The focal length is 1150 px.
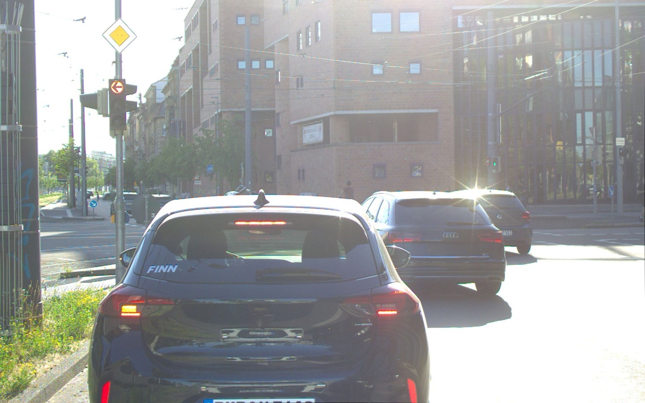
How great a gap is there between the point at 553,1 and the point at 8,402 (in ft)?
230

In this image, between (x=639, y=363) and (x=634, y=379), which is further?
(x=639, y=363)

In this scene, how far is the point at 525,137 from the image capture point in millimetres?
72940

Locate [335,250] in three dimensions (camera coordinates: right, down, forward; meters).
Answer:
(0.07, 0.25, 5.39)

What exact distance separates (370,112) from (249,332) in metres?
71.0

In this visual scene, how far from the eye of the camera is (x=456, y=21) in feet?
244

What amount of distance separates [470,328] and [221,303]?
732 centimetres

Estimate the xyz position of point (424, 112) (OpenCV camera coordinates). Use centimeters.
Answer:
(685, -555, 7564)

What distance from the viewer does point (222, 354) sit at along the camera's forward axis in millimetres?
5384

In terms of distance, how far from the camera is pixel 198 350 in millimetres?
5290

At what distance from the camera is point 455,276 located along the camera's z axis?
47.7 feet

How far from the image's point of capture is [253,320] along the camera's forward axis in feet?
17.2

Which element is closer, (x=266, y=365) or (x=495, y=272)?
(x=266, y=365)

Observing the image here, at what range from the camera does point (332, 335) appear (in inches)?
208

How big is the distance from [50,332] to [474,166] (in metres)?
65.5

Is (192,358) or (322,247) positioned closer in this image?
(192,358)

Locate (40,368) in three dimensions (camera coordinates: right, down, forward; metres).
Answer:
(-2.05, 1.25, 8.44)

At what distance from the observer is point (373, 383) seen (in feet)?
17.2

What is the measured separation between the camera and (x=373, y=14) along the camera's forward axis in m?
74.6

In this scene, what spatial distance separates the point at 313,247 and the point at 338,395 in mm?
792

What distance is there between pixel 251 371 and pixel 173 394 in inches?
14.3

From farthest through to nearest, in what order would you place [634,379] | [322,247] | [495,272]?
[495,272] > [634,379] > [322,247]

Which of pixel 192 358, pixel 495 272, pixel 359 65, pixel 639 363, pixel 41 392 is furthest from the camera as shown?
pixel 359 65
